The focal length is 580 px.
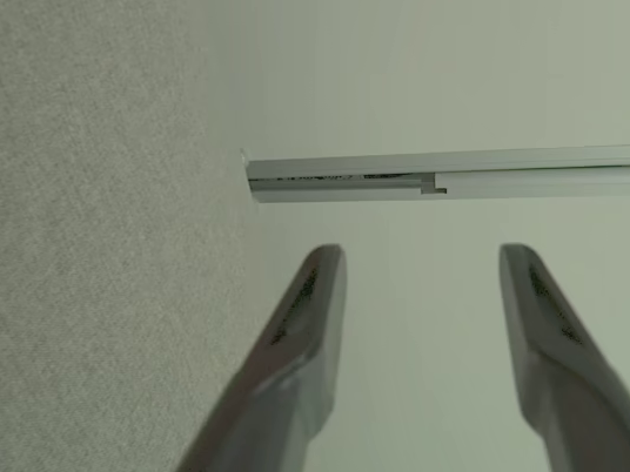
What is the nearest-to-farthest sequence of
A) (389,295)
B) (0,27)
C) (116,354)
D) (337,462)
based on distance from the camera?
(0,27) < (116,354) < (389,295) < (337,462)

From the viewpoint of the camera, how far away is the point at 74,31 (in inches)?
8.74

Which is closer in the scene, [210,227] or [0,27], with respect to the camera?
[0,27]

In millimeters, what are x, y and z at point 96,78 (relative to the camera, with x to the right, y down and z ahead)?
(-81, -60, 234)

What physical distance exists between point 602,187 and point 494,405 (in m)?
0.44

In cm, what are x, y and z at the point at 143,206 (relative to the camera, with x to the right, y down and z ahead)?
(-7.1, -1.3, 26.4)

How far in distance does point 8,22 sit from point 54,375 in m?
0.11

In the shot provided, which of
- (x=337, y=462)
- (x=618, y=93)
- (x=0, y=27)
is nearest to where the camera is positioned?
(x=0, y=27)

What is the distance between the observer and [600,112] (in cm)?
63.9

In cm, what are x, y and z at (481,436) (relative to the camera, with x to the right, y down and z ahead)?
(28.9, 35.2, 100.7)

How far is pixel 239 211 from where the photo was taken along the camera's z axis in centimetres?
38.0

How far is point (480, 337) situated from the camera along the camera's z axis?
0.88 m

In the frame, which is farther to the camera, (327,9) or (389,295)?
(389,295)

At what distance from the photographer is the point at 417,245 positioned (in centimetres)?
81.0

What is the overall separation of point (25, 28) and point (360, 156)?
0.57 m

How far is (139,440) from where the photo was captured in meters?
0.26

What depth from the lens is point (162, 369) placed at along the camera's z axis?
0.28m

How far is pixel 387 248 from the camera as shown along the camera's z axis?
824 mm

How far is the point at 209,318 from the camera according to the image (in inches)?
12.81

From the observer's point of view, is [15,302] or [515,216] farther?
[515,216]

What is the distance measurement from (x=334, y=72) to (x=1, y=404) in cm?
56.7

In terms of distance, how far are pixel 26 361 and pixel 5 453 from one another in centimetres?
2.6

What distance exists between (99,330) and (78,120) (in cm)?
7.7
